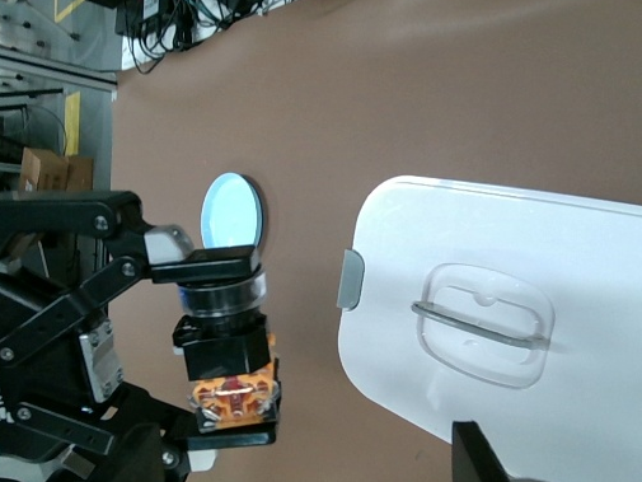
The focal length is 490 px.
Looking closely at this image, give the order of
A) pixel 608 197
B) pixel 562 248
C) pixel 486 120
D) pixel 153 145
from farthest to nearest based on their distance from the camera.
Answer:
pixel 153 145
pixel 486 120
pixel 608 197
pixel 562 248

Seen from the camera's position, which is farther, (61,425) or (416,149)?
(416,149)

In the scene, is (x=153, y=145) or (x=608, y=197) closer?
(x=608, y=197)

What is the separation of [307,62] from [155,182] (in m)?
0.553

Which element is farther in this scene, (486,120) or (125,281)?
(486,120)

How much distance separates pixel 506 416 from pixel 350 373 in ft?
0.575

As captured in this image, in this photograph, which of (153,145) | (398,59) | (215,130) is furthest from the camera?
(153,145)

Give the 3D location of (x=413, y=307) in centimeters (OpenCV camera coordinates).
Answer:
(8.5, 6.0, 44.5)

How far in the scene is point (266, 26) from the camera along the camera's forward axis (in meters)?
0.904

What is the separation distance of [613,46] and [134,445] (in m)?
0.562

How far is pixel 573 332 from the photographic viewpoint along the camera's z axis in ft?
1.219

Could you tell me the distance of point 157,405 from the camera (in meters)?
0.227

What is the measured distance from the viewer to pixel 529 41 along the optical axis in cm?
55.5

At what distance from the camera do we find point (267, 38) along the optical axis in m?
0.903

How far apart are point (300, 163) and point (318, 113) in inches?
3.41

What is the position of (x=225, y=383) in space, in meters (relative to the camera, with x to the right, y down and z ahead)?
(-0.040, 0.060, 0.206)

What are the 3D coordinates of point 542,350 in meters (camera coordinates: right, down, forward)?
(0.179, 0.089, 0.388)

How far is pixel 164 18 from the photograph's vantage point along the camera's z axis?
1.148 m

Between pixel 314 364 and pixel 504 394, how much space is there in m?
0.431

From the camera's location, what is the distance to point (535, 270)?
1.295 feet

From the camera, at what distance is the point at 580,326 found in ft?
1.210

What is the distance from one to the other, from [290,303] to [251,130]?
336mm

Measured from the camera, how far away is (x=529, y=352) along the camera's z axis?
0.397 metres
